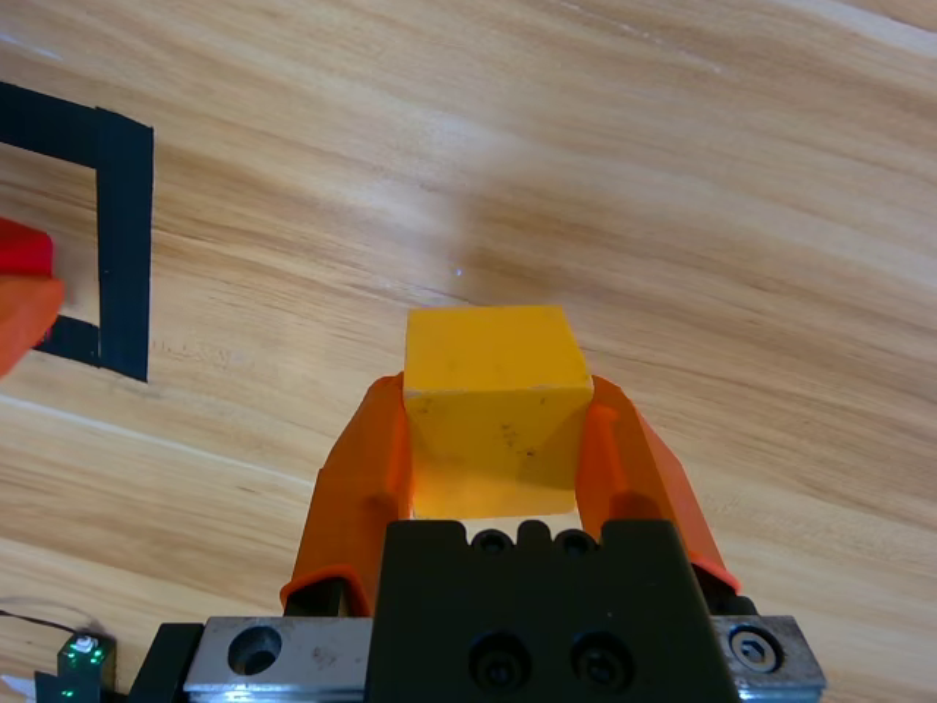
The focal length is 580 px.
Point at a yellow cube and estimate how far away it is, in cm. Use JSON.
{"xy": [495, 377], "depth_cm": 12.6}
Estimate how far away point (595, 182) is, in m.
0.18
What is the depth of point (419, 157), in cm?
18.5
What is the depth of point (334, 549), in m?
0.09
